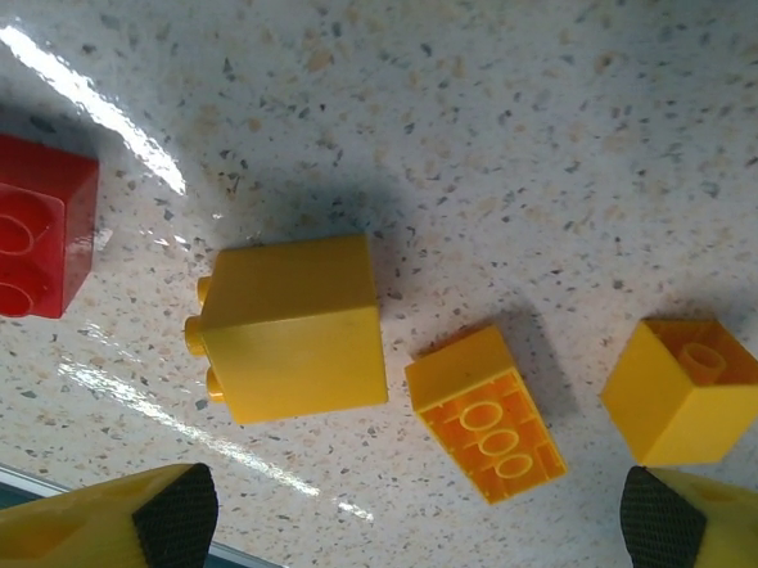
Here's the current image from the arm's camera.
How far forward along the gripper's axis does the yellow brick at (293, 328) sit relative to the gripper's fingertips, in mm? Answer: About 25 mm.
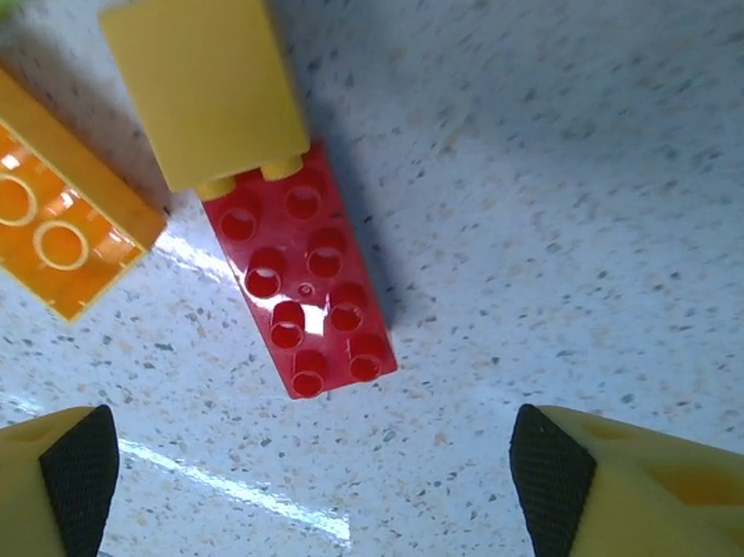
How far forward along the gripper's axis does the red brick at (302, 290) sit relative to the gripper's fingertips, in mm? Answer: About 49 mm.
